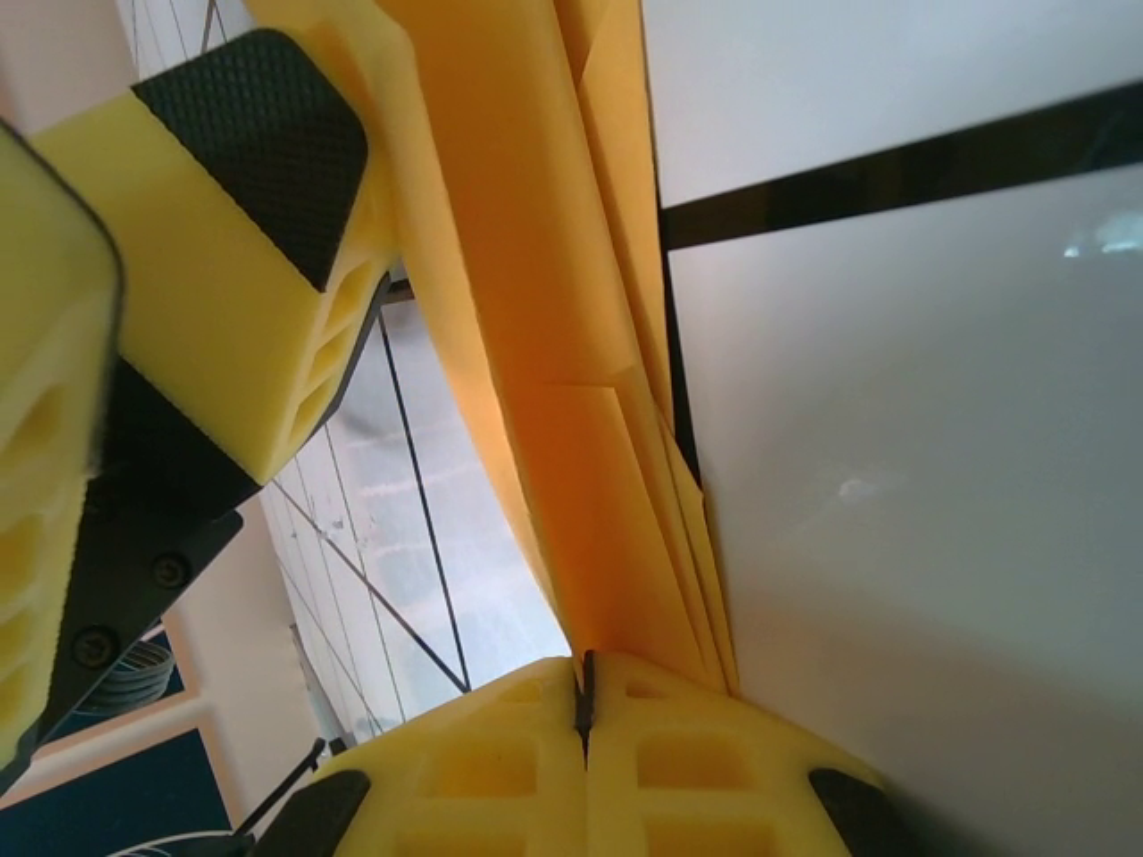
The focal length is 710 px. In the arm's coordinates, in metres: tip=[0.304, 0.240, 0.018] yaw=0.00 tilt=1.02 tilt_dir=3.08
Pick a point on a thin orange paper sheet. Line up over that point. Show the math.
Thin orange paper sheet: at (509, 120)
Where the gripper would land: (636, 672)
Error right in the picture ≈ -0.012 m
Error up in the picture ≈ 0.070 m
Picture right, in the arm's axes = (cos(yaw), sin(yaw)) = (cos(0.00), sin(0.00)) = (1.000, 0.000)
Picture up, in the arm's axes = (-sin(yaw), cos(yaw)) = (0.000, 1.000)
Move = error right × picture right + error up × picture up = -0.012 × (1.000, 0.000) + 0.070 × (0.000, 1.000) = (-0.012, 0.070) m
Target = tip + move = (0.304, 0.240) + (-0.012, 0.070) = (0.292, 0.310) m
Distance to move = √((-0.012)² + 0.070²) = 0.071 m
Already lined up (within 0.02 m)? 0.071 ≥ 0.02, so no
